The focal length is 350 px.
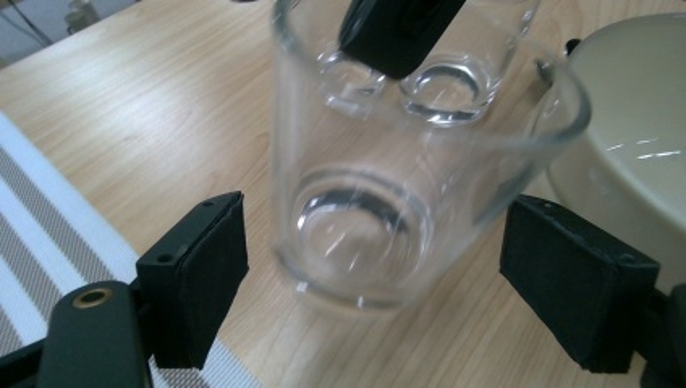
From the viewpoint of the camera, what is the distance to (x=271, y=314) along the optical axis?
163mm

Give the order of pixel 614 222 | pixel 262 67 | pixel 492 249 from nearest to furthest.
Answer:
pixel 614 222 → pixel 492 249 → pixel 262 67

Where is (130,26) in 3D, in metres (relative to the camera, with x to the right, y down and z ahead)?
(-0.198, -0.157, 0.327)

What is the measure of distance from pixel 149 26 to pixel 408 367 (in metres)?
0.356

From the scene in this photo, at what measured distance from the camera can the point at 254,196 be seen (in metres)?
0.203

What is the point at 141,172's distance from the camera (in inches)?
8.65

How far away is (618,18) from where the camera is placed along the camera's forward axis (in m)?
0.281

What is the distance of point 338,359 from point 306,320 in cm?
2.2

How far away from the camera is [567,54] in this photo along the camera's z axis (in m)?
0.231

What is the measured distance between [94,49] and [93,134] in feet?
0.387

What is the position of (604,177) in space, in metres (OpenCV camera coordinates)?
(0.069, -0.004, 0.091)

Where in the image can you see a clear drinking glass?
(381, 162)

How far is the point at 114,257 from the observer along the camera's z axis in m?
0.186

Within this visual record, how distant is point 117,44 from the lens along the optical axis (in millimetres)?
311

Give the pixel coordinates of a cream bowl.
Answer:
(639,146)

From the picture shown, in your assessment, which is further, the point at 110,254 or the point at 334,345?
the point at 110,254

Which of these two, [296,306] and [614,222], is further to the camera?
[296,306]

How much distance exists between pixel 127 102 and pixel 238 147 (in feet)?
0.355

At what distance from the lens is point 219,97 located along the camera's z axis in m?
0.257
